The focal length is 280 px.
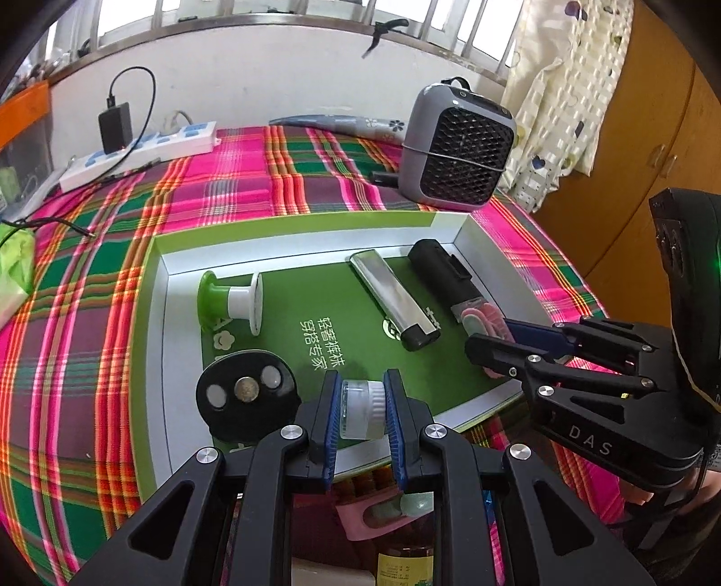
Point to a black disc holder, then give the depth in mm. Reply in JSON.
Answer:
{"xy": [245, 397], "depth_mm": 100}

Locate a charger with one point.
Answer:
(116,129)

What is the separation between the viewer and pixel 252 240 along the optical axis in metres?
0.162

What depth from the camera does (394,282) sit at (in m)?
0.178

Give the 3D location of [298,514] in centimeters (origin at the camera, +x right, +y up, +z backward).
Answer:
(-2.7, -9.2, -9.6)

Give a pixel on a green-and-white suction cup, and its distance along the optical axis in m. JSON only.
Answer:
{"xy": [230, 302], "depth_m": 0.127}

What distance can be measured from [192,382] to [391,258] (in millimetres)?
158

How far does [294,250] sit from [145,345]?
0.113 metres

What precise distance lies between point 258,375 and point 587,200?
1069 mm

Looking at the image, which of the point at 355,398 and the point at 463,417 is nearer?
the point at 355,398

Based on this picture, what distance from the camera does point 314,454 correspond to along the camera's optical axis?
70 mm

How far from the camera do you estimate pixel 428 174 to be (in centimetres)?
23.5

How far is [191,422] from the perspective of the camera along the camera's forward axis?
0.108 meters

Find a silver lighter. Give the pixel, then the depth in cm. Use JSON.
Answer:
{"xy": [394, 299], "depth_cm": 16.9}

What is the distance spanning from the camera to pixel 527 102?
1.290ft

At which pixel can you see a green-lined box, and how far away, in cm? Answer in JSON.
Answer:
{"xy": [178, 257], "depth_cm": 14.7}

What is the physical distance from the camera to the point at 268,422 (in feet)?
0.351

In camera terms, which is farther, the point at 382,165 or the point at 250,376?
the point at 382,165

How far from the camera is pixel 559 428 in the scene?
7.5 cm

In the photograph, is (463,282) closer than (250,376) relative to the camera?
No

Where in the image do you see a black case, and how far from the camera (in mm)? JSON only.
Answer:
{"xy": [444, 277], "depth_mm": 179}

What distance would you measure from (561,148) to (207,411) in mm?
1013

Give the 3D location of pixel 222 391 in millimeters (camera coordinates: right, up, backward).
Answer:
(-57, -35, -102)
